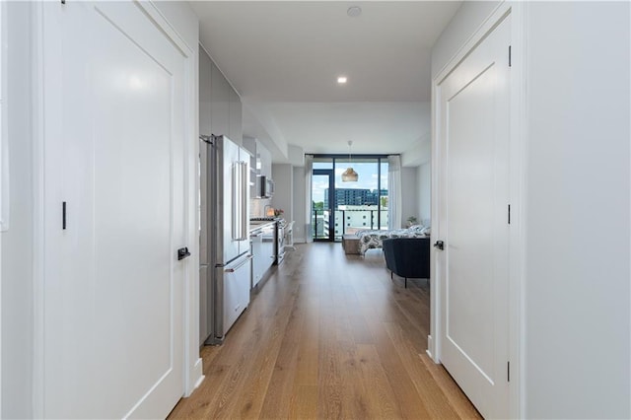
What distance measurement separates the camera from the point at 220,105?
2.94 metres

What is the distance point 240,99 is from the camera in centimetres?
367

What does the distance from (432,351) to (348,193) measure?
26.7 ft

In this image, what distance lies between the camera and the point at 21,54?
94 centimetres

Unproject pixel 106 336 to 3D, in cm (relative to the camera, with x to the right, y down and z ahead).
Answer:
(-86, 52, 129)

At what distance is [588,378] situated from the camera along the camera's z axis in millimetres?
1062

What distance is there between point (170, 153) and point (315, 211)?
8.65 meters

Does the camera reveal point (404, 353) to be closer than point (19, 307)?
No

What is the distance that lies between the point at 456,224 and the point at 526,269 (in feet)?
2.44

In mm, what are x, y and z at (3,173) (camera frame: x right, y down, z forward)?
(-902, -107, 905)

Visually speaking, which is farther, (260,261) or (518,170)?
(260,261)

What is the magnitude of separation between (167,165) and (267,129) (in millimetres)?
4159

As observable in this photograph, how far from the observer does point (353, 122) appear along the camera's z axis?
6375 millimetres

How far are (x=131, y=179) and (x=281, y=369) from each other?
1.65m

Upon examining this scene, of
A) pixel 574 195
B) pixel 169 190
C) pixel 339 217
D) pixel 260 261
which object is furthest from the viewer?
pixel 339 217

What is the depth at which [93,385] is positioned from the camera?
1.22 meters

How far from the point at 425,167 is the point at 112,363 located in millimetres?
9480

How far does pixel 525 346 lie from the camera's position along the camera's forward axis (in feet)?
4.63

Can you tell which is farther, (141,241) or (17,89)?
(141,241)

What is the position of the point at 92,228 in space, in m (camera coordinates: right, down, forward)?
(-0.85, 0.07, 1.19)

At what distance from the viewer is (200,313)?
2.51 metres

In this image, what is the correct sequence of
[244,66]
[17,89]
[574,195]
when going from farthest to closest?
1. [244,66]
2. [574,195]
3. [17,89]

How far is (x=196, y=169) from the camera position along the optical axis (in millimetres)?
2139
